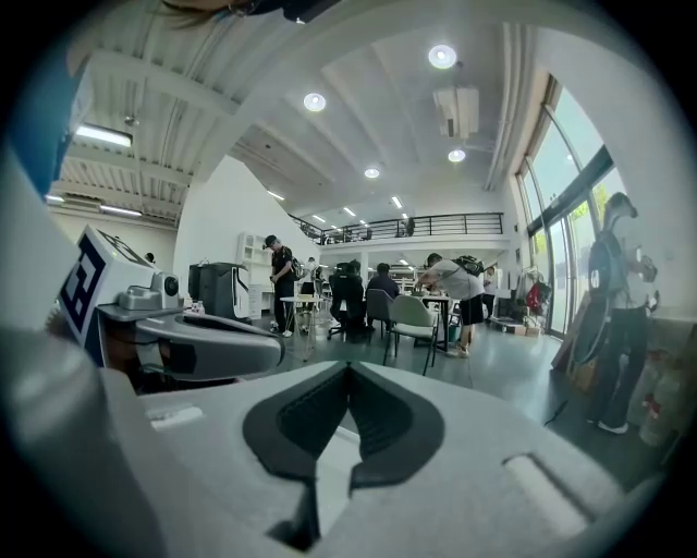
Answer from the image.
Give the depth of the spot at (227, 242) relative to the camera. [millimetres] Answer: 2822
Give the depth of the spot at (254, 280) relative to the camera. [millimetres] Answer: 3351
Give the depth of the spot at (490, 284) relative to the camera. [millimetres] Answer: 3950
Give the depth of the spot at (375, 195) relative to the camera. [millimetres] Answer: 6342
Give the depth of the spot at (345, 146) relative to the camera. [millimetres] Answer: 4661
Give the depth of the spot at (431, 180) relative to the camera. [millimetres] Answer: 5223
